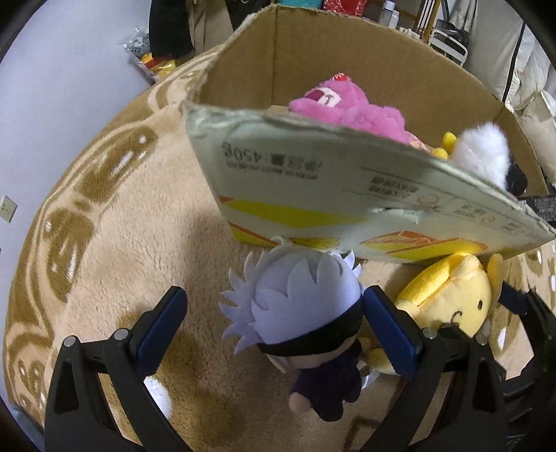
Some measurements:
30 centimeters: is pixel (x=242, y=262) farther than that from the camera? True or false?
false

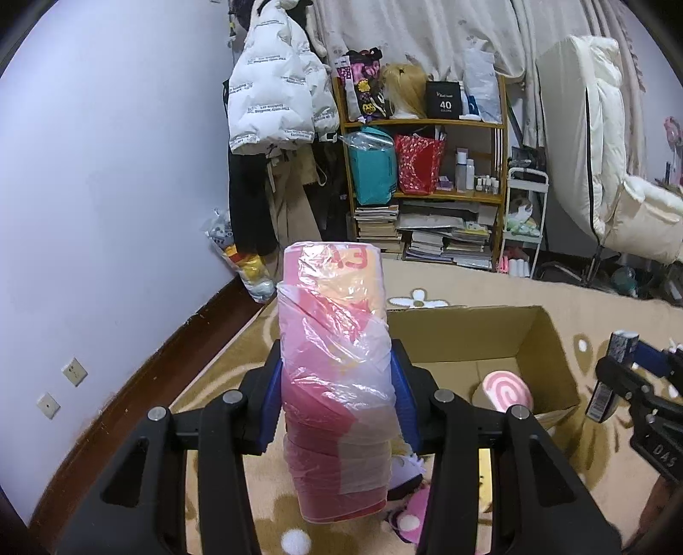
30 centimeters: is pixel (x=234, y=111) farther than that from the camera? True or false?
true

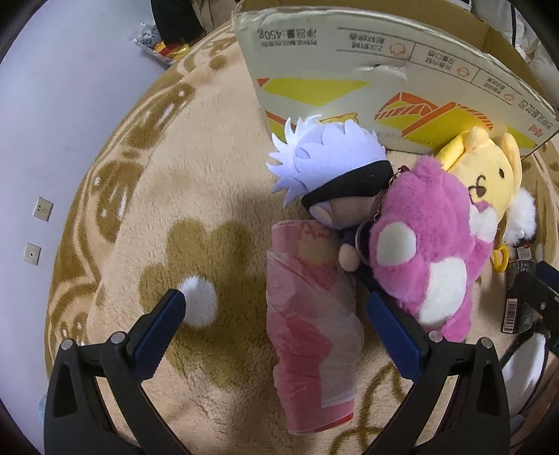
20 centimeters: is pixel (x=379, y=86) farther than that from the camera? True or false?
false

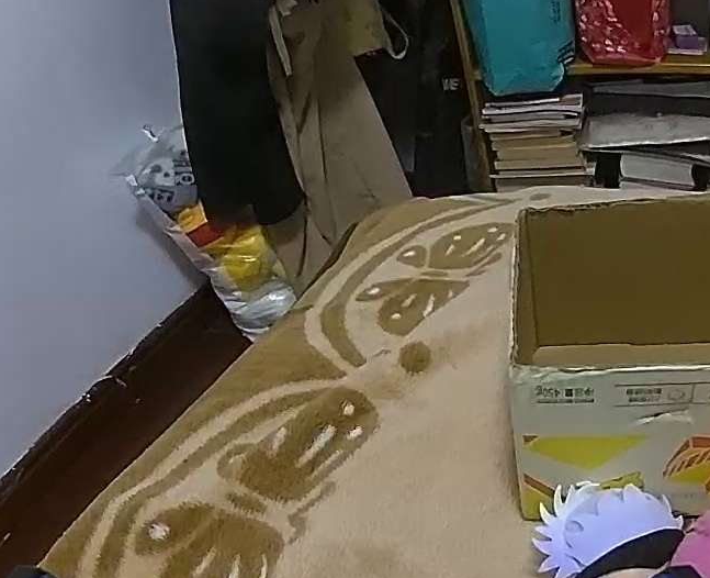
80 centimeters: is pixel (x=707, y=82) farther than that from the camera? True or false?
true

